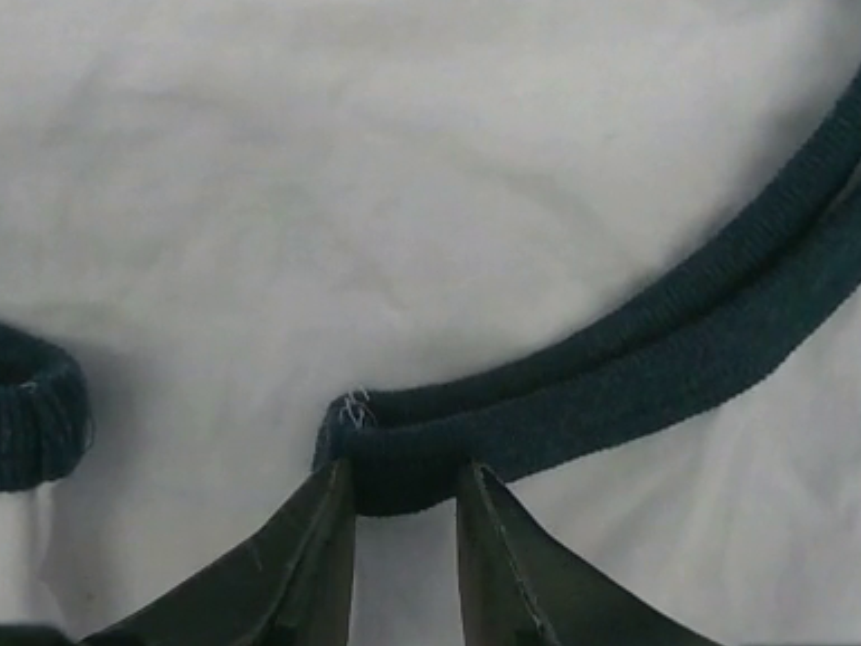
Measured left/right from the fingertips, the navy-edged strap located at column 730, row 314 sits 6 centimetres to the right.
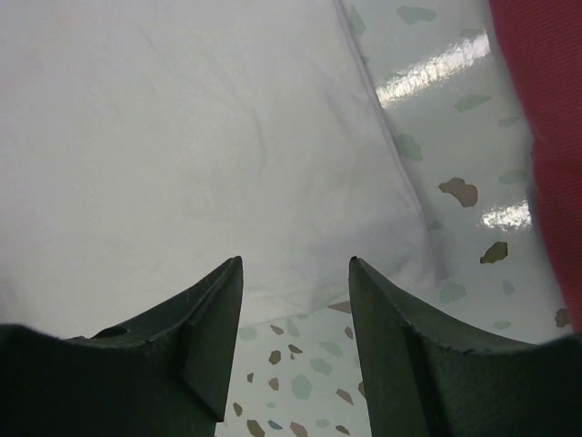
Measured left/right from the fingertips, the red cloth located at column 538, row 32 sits 9 centimetres to the right.
